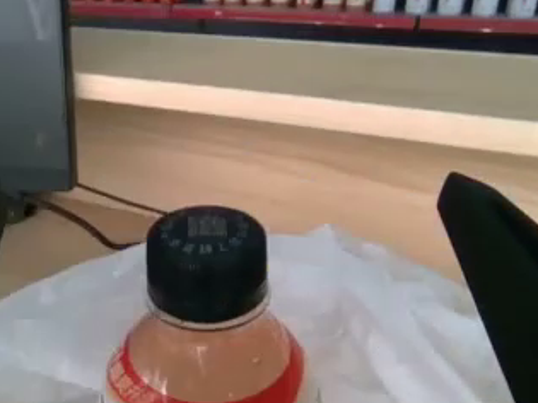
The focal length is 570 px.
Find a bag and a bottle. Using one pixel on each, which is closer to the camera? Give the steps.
Bag: at (419, 354), depth ≈ 22.8 cm
Bottle: at (210, 371), depth ≈ 13.6 cm
Comparison: 13.6 < 22.8
Answer: bottle
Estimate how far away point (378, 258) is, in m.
0.255
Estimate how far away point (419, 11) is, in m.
1.479
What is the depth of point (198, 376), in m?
0.136
